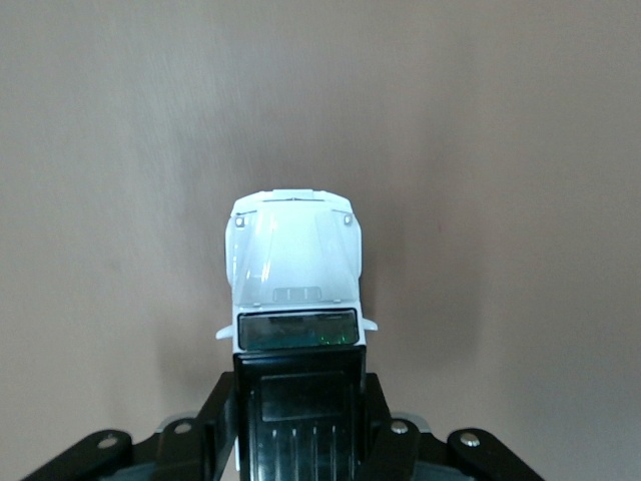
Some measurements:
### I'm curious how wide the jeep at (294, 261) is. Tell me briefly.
Around 0.050 m across.

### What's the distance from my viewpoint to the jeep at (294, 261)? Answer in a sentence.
I'd estimate 0.140 m.

